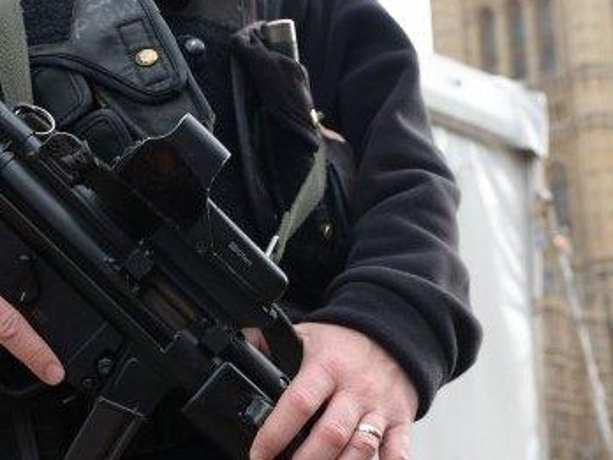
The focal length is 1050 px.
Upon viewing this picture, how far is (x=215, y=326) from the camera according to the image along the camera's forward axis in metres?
1.01

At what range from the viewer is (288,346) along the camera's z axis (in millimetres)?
1041

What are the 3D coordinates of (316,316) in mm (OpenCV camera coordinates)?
(10, 88, 1083)

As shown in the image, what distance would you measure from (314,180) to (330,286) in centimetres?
12

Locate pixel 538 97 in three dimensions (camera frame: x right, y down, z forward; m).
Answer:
(0.89, -0.51, 4.05)

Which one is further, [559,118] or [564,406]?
[559,118]

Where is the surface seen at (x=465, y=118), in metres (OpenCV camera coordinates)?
(0.54, -0.38, 3.58)

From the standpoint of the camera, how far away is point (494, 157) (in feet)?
12.5

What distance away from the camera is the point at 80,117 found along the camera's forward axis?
1084 millimetres

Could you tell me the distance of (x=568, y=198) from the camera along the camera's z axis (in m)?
50.7

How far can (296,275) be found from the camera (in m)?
1.27

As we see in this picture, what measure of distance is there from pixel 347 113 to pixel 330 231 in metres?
0.19

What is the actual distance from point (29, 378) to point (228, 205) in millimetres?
300

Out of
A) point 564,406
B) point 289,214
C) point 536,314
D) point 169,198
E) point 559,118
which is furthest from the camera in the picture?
point 559,118

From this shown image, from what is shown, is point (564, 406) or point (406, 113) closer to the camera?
point (406, 113)

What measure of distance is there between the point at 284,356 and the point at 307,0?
0.53 metres

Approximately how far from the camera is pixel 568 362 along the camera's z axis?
45896 millimetres

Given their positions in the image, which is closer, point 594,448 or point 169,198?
point 169,198

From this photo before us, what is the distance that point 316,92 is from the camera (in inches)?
54.6

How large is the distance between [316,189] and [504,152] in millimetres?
2775

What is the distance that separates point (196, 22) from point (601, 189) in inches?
1962

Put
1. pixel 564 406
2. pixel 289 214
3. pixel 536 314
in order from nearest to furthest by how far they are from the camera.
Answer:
pixel 289 214, pixel 536 314, pixel 564 406

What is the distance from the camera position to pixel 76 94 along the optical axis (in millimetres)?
1088
